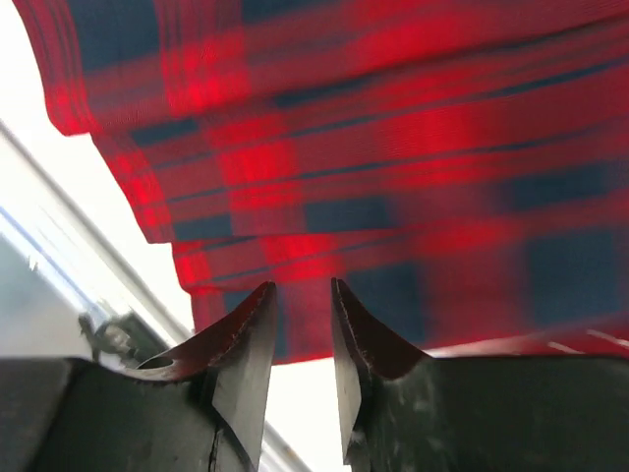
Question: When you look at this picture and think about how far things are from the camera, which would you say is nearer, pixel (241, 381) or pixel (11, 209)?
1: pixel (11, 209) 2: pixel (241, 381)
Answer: 2: pixel (241, 381)

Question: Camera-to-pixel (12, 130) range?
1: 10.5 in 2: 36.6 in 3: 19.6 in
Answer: 1: 10.5 in

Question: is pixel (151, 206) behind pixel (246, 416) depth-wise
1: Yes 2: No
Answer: 1: Yes

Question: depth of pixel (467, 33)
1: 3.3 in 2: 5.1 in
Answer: 2: 5.1 in

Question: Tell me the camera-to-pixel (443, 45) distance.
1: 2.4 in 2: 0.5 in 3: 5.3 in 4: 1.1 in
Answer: 3: 5.3 in

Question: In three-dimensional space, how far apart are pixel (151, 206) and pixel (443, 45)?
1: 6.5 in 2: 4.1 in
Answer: 1: 6.5 in

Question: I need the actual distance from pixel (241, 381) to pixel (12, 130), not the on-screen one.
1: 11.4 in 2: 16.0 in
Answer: 1: 11.4 in

